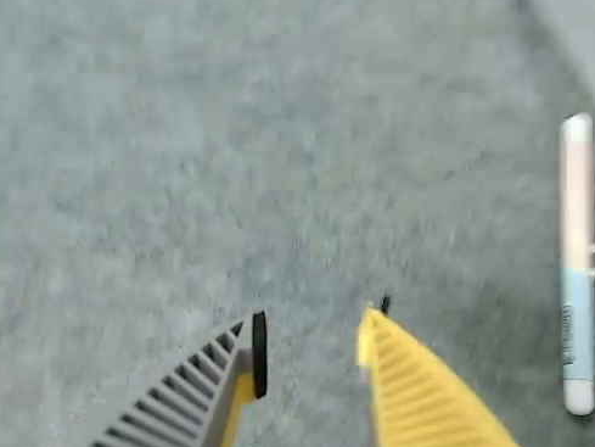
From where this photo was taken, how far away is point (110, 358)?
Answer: 25.8 cm or so.
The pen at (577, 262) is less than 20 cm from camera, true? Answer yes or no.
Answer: no
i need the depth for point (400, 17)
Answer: 30.6 cm or so.
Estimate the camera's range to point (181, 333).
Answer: Point (181, 333) sits about 26.2 cm away.
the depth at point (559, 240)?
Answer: 27.5 cm from the camera.
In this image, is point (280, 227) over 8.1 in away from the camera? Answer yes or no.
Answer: yes
